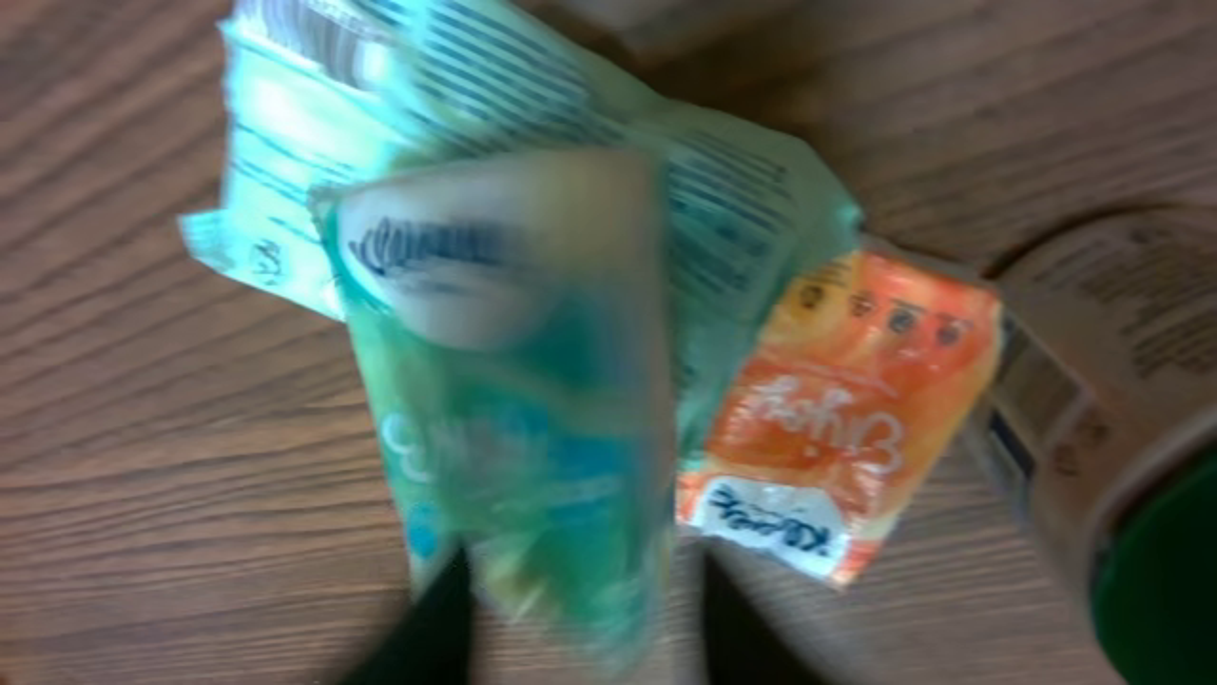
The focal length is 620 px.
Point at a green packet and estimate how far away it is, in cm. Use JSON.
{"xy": [497, 254], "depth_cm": 8.2}
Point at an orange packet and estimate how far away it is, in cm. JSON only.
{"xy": [864, 377], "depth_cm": 11.7}
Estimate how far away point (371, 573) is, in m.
0.202
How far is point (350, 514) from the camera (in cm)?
19.0
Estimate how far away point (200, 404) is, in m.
0.176
